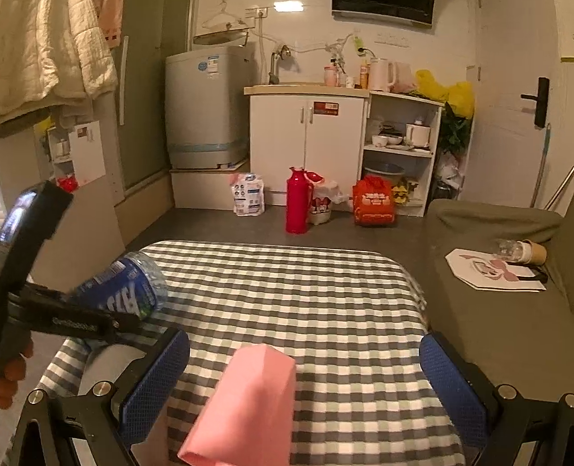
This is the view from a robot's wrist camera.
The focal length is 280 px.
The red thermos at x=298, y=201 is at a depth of 143.1 cm.
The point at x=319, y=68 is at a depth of 173.3 cm.
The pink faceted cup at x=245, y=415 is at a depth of 12.9 cm.
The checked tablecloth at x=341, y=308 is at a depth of 28.8 cm.
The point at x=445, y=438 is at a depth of 14.2 cm.
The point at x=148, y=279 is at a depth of 24.5 cm.
